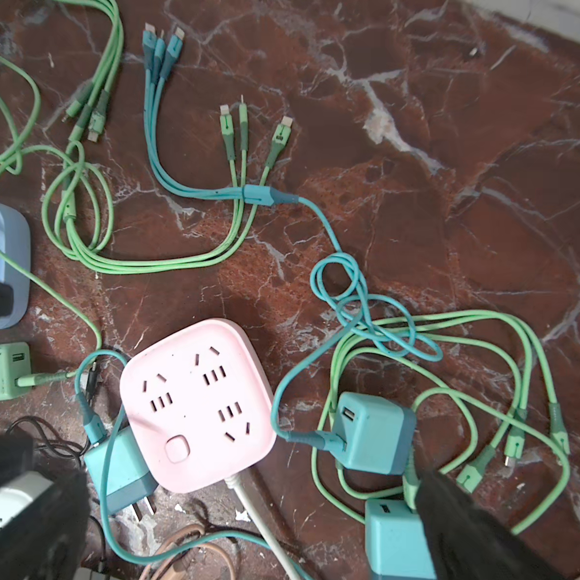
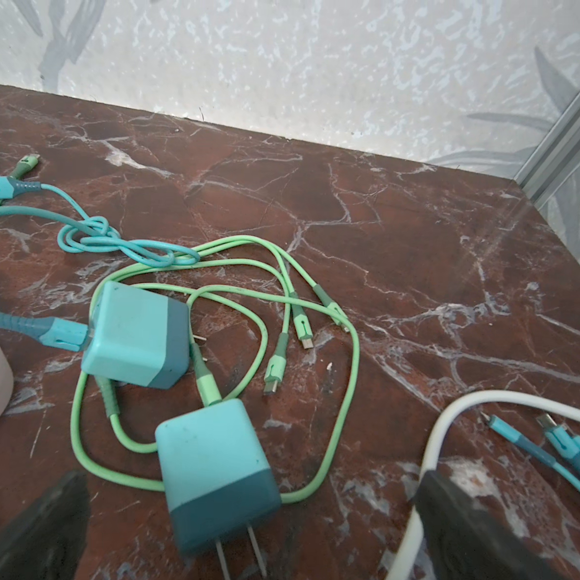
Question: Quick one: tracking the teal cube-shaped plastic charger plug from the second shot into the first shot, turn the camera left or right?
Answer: Right

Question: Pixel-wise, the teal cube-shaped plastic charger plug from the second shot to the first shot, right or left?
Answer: Right

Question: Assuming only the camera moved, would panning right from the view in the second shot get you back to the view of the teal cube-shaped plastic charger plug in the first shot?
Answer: No

